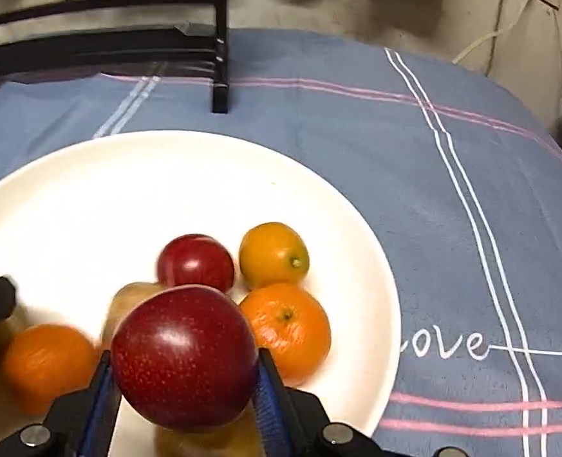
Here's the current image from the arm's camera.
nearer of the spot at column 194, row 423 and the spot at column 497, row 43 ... spot at column 194, row 423
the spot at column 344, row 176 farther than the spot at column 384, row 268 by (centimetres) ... 10.3
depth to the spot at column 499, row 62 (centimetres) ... 93.4
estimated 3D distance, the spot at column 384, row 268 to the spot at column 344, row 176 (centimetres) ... 11.9
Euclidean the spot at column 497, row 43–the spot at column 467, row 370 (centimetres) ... 105.6
